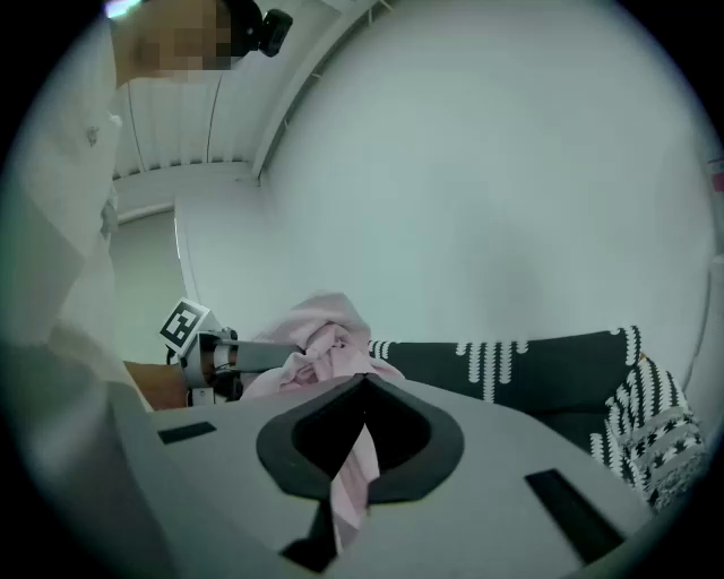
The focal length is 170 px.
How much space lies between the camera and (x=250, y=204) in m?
1.604

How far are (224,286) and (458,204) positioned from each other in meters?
1.877

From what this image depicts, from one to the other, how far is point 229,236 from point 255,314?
83.8 cm

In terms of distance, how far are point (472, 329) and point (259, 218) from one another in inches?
84.32

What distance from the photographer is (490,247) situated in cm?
57.9

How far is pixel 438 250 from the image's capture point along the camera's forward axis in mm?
726

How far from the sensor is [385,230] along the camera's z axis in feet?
2.885

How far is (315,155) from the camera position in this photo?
3.537 feet

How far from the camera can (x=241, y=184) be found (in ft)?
5.093

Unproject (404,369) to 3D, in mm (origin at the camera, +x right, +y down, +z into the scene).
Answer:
(233, 469, 935)

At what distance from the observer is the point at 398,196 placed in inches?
30.67

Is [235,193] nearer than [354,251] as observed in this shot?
No

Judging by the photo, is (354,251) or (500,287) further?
(354,251)

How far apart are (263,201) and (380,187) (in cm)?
160.8

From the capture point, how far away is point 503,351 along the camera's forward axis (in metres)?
0.573

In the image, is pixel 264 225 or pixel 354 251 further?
pixel 264 225

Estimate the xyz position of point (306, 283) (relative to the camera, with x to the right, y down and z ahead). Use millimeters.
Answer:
(-538, -54, 1526)
